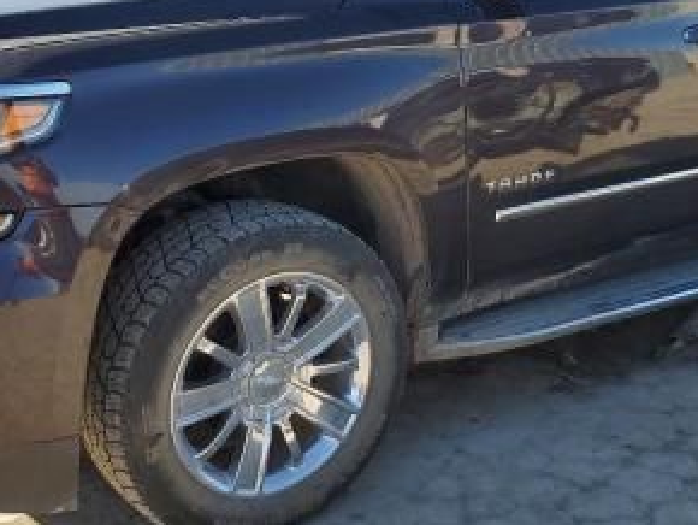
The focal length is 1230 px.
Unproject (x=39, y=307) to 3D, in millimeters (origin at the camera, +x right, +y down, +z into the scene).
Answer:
(-669, 94, 2722)

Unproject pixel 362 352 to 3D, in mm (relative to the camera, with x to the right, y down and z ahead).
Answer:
(37, 240, 3313)

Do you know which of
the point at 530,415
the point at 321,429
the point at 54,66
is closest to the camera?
the point at 54,66

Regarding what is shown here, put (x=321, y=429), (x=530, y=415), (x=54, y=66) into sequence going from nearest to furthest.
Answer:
(x=54, y=66), (x=321, y=429), (x=530, y=415)

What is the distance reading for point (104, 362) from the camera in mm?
2935

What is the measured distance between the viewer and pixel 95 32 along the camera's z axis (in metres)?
2.85

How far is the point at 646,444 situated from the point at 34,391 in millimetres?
1933

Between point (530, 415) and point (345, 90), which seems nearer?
point (345, 90)

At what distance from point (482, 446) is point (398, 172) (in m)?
1.01

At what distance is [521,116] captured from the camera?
344 cm

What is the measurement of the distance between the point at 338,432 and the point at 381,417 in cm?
13

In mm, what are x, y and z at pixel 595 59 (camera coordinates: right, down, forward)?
(729, -600, 3570)

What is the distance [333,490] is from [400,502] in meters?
0.23

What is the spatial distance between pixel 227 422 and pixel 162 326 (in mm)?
396

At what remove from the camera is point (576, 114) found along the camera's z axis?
3.55 m

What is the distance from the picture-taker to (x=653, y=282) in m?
3.97

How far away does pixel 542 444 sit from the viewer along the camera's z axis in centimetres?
381

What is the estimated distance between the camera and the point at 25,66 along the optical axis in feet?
8.87

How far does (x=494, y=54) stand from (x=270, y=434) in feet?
3.92

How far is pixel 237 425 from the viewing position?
321 centimetres

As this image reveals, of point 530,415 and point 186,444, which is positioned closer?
point 186,444

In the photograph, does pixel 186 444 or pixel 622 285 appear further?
pixel 622 285

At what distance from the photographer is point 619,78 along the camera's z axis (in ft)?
11.9
